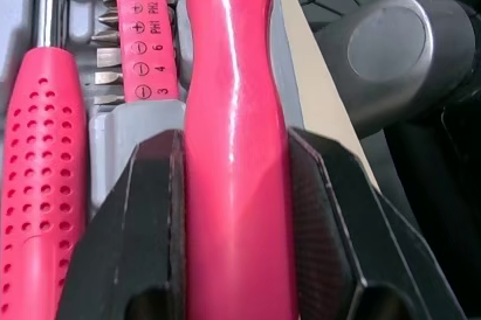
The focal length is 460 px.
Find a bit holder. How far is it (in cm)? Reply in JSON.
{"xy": [141, 40], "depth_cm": 12.1}
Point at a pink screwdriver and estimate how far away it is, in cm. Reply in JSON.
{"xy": [233, 169], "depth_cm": 8.3}
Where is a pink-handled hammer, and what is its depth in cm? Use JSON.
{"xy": [45, 110], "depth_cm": 10.7}
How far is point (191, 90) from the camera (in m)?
0.096
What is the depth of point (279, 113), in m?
0.091
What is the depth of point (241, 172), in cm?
8.3
